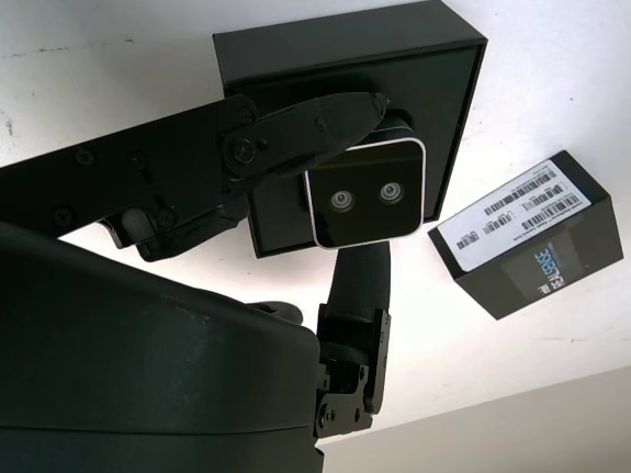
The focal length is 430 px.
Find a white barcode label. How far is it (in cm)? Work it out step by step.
Position in the image: (541, 198)
Edges: (451, 249), (571, 181)
Apparent span = √((571 - 451)² + (249 - 181)²) = 138 px
True span ≈ 7.3 cm
Depth = focal length × true span / apparent span = 430 × 7.3 / 138 = 22.7 cm
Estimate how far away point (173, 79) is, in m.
0.161
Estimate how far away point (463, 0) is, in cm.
16.3
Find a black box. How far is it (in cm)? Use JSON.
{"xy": [541, 232], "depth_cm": 23.5}
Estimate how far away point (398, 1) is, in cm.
15.8
